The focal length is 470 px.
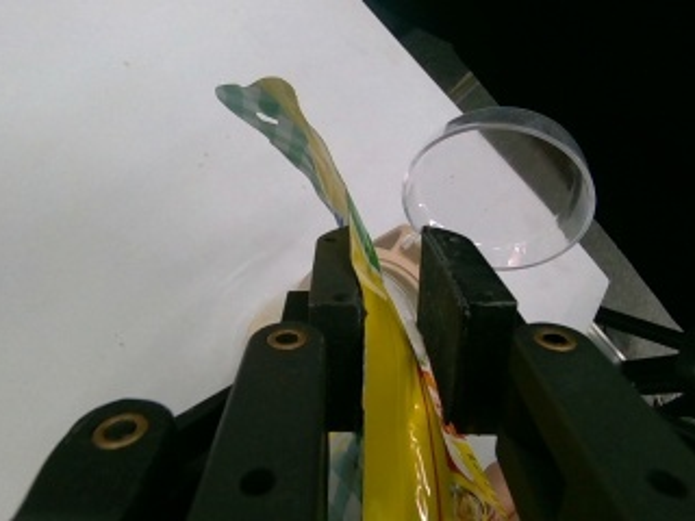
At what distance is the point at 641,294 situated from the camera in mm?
1489

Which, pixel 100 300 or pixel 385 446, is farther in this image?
pixel 100 300

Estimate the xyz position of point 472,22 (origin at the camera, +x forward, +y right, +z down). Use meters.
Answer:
(0.772, 0.205, -0.391)

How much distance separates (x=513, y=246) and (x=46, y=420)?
240mm

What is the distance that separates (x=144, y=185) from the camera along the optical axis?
0.928 ft

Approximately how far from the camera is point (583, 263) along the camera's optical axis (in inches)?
17.77

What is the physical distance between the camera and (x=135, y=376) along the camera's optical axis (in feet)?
0.82

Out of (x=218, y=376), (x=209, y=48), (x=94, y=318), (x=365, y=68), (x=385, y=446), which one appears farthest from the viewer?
(x=365, y=68)

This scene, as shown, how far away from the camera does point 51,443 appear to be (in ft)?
0.74

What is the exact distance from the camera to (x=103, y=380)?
0.24m

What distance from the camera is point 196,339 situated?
0.27 m

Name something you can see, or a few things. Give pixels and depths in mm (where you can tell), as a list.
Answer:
- clear round lid (502, 185)
- snack bag (405, 433): 79 mm

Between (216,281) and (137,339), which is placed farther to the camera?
(216,281)

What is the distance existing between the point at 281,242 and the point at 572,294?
0.28 m

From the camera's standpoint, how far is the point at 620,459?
0.169 feet

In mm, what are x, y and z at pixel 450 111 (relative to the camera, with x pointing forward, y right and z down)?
(433, 95, -136)

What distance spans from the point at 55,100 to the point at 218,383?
191 millimetres

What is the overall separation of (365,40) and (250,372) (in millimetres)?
401
